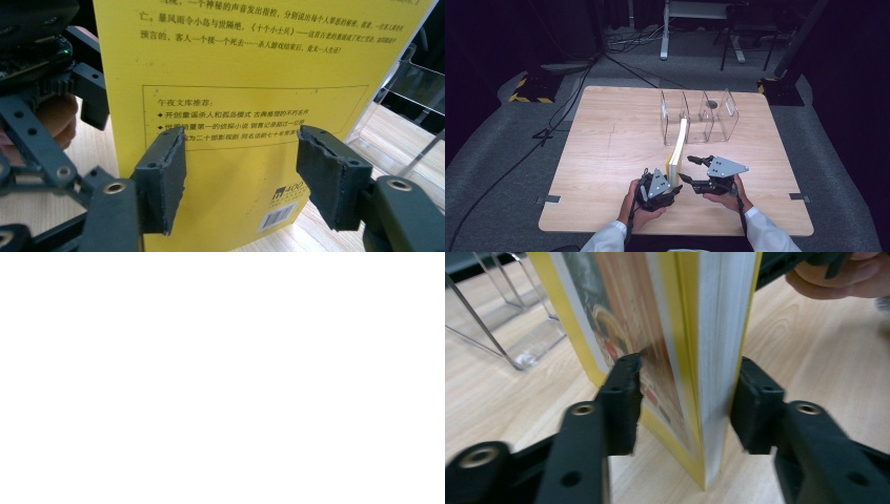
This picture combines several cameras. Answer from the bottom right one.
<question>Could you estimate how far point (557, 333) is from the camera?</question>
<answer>269 millimetres</answer>
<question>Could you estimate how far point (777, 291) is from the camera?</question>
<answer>303 millimetres</answer>
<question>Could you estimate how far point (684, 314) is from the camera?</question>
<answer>66 millimetres</answer>
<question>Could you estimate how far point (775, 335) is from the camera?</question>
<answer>242 millimetres</answer>
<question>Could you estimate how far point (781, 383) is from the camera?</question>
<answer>199 millimetres</answer>
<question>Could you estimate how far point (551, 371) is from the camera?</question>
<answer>228 millimetres</answer>
